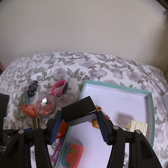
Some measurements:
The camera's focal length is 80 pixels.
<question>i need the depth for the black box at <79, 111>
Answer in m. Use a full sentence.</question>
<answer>Looking through the camera, the black box at <79, 111> is about 0.109 metres away.</answer>
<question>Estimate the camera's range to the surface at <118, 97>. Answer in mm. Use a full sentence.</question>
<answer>Looking through the camera, the surface at <118, 97> is about 232 millimetres away.</answer>
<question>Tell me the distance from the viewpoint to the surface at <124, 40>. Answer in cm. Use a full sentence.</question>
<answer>The distance from the camera to the surface at <124, 40> is 32.6 centimetres.</answer>
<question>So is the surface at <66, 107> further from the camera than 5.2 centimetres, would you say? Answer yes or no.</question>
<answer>yes</answer>
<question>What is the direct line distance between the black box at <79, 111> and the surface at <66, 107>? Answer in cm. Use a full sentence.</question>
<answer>As the crow flies, the black box at <79, 111> to the surface at <66, 107> is 2.2 centimetres.</answer>
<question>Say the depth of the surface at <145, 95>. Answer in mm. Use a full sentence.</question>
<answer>The depth of the surface at <145, 95> is 215 millimetres.</answer>
